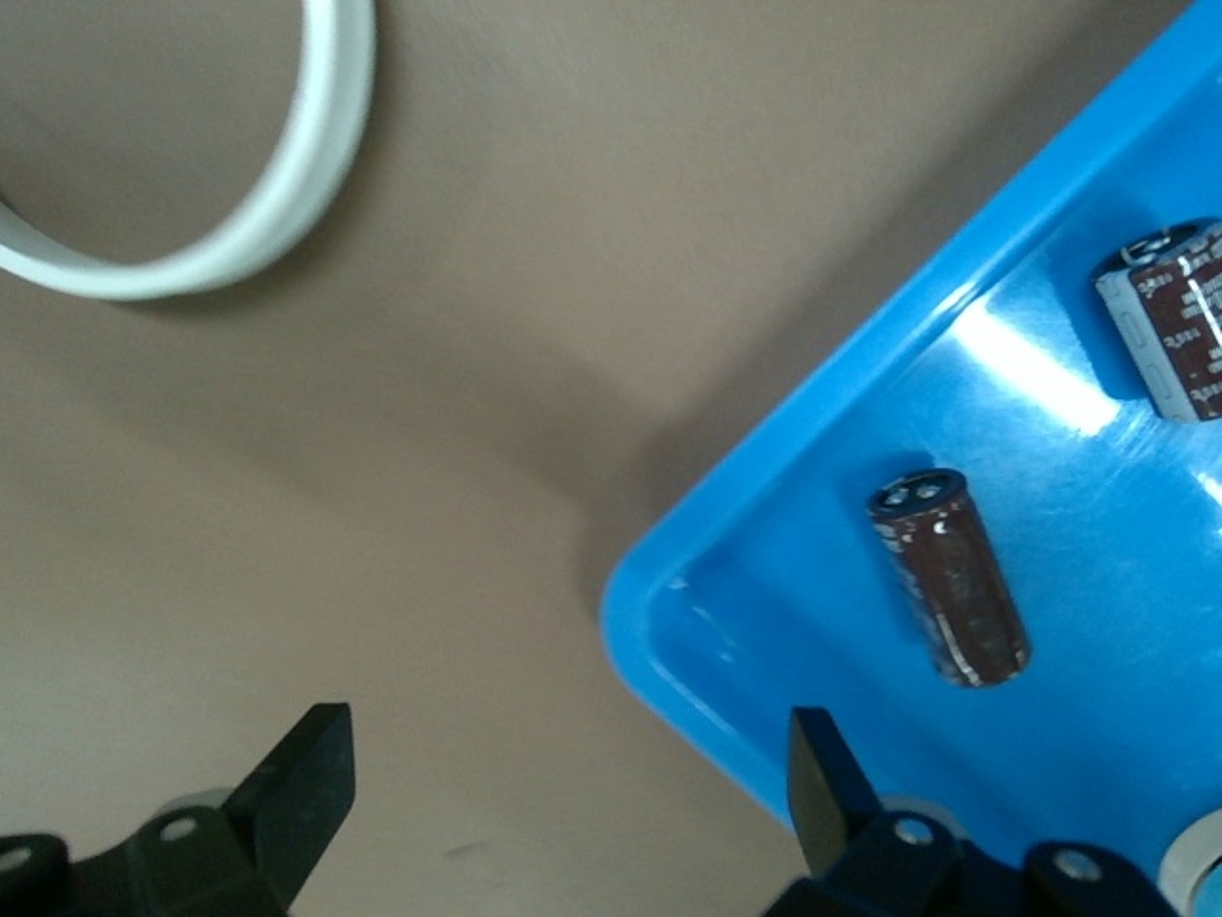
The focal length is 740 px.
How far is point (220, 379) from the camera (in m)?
0.25
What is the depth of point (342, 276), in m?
0.24
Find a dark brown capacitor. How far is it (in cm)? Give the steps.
Pixel: (927, 520)
Edge pixels: (908, 475), (991, 684)
Size in pixels = √((991 − 908)² + (684 − 475)²) = 225 px
Real size ≈ 6.6 cm
Depth = focal length × real size / size in pixels = 740 × 6.6 / 225 = 21.7 cm
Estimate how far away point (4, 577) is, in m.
0.29
